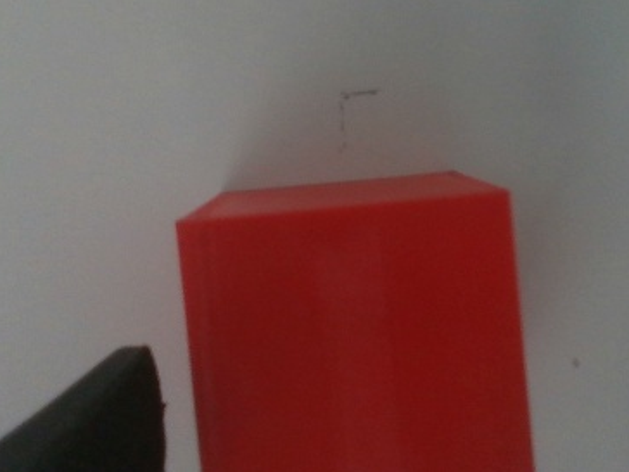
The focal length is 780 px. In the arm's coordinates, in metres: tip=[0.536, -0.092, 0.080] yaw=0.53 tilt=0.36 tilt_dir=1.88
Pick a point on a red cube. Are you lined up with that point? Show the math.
Red cube: pixel (351, 339)
Going straight down, the gripper lands at: (415, 389)
Gap right in the picture ≈ -0.009 m
Gap up in the picture ≈ 0.009 m
Picture right, in the arm's axes = (cos(yaw), sin(yaw)) = (cos(0.53), sin(0.53)) = (0.863, 0.506)
Picture up, in the arm's axes = (-sin(yaw), cos(yaw)) = (-0.506, 0.863)
Move = gap right × picture right + gap up × picture up = -0.009 × (0.863, 0.506) + 0.009 × (-0.506, 0.863) = (-0.012, 0.003) m
New position = tip + move = (0.536, -0.092) + (-0.012, 0.003) = (0.524, -0.089) m
Length of the move = √((-0.012)² + 0.003²) = 0.012 m
Lined up (within 0.02 m)? 0.012 < 0.02, so yes
